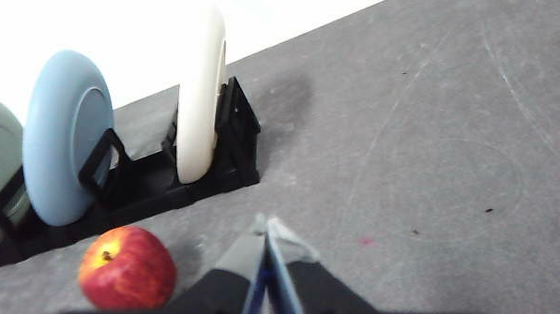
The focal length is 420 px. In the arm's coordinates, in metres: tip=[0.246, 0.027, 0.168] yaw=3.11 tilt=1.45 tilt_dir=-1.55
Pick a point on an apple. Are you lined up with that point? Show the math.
Apple: pixel (127, 268)
Where the gripper would land, going straight down: below the image
Error right in the image ≈ -0.151 m
Error up in the image ≈ 0.132 m
Image right, in the arm's axes = (cos(yaw), sin(yaw)) = (cos(3.11), sin(3.11)) = (-1.000, 0.032)
Image up, in the arm's axes = (-sin(yaw), cos(yaw)) = (-0.032, -1.000)
Move = error right × image right + error up × image up = -0.151 × (-1.000, 0.032) + 0.132 × (-0.032, -1.000) = (0.147, -0.137) m
Target = tip + move = (0.246, 0.027) + (0.147, -0.137) = (0.393, -0.110) m
Length of the move = √(0.147² + (-0.137)²) = 0.201 m
Lined up (within 0.02 m)? 0.201 ≥ 0.02, so no
